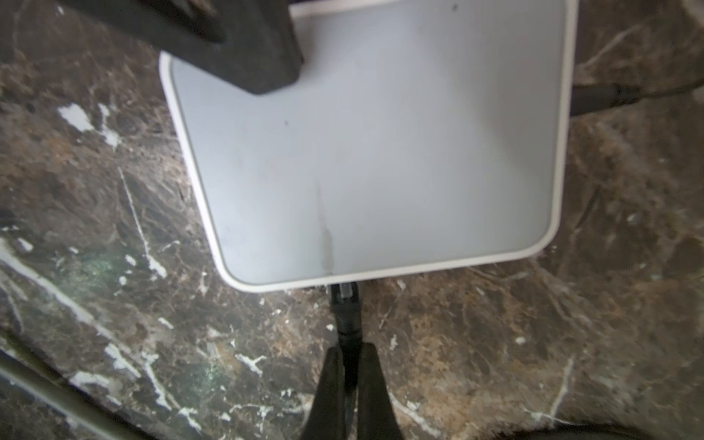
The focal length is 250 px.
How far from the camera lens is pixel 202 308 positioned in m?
0.11

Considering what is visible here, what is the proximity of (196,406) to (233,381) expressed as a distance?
0.03 metres

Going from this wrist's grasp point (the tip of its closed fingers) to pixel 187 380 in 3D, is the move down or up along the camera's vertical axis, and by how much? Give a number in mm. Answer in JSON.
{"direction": "down", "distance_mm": 23}

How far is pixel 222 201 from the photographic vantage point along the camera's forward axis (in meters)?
0.07

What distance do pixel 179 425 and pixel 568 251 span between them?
0.20 m

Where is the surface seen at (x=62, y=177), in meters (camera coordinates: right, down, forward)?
(-0.109, -0.014, 0.092)

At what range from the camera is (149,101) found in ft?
0.28

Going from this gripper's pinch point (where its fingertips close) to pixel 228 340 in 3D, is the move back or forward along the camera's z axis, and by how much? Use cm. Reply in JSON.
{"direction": "forward", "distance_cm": 1.7}

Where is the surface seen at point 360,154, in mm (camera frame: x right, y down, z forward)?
(3, -17, 71)

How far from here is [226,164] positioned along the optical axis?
0.07 meters

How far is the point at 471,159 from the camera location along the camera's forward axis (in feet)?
0.23

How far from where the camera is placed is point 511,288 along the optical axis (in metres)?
0.10

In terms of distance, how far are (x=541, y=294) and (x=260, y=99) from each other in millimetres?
127

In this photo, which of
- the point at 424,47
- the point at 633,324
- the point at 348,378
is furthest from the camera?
the point at 633,324

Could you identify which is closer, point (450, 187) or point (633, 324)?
point (450, 187)

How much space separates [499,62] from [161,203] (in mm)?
121

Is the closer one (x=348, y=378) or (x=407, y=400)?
(x=348, y=378)

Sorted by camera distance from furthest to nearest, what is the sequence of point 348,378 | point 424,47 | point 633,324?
1. point 633,324
2. point 348,378
3. point 424,47

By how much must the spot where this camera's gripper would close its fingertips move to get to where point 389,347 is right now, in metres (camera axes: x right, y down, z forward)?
(0.018, 0.004, 0.018)

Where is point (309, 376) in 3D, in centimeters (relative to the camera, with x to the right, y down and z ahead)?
(-2.0, 7.0, 11.7)

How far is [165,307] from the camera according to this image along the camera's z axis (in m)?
0.11

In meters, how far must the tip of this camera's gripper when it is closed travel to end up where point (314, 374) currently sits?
0.03

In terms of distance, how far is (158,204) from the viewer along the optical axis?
0.10 m

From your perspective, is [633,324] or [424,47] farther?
[633,324]

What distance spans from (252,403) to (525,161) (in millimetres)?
151

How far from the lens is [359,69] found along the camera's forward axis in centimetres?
6.6

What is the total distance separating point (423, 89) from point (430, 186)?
25mm
